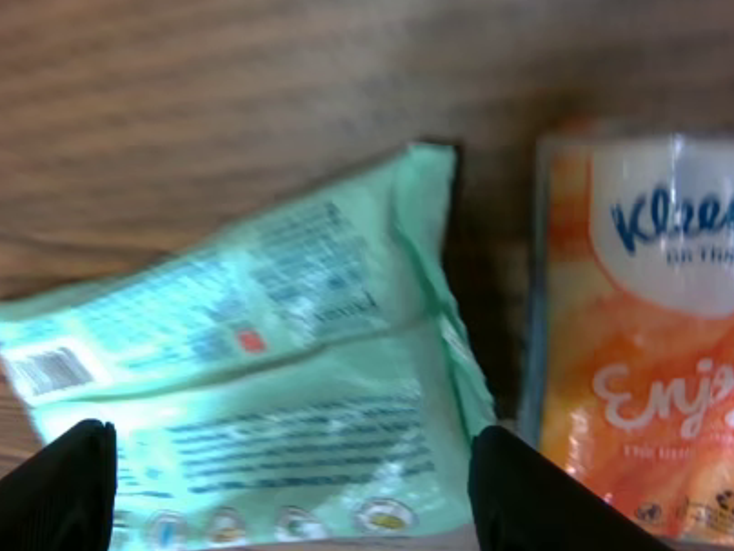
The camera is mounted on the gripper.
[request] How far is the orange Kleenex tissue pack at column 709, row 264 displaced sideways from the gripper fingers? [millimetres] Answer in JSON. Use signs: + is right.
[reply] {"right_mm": 63}
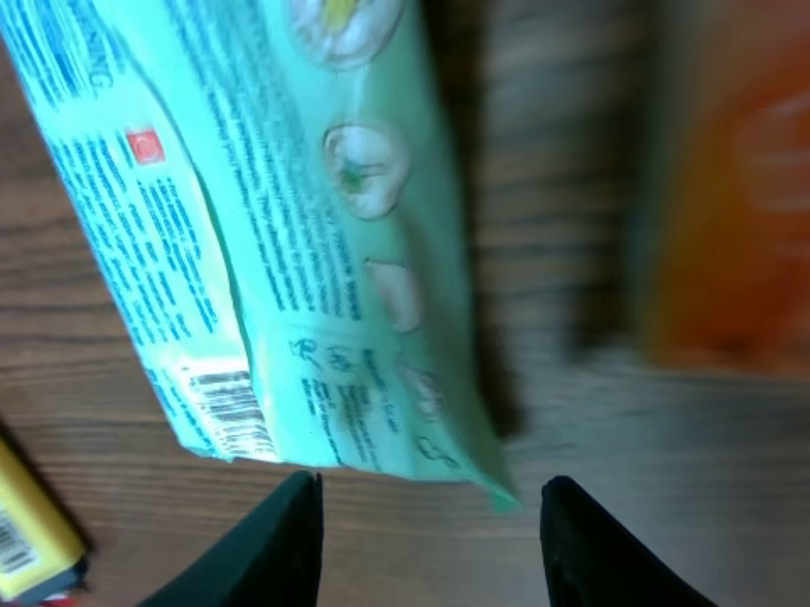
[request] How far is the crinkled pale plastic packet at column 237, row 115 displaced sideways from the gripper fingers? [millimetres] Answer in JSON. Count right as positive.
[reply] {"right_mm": -28}
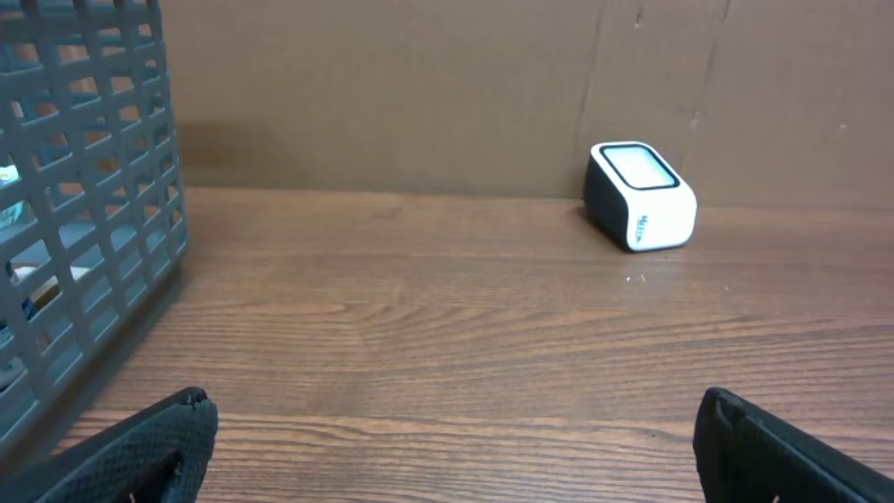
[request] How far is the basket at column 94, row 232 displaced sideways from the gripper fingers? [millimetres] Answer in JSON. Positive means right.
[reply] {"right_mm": -224}
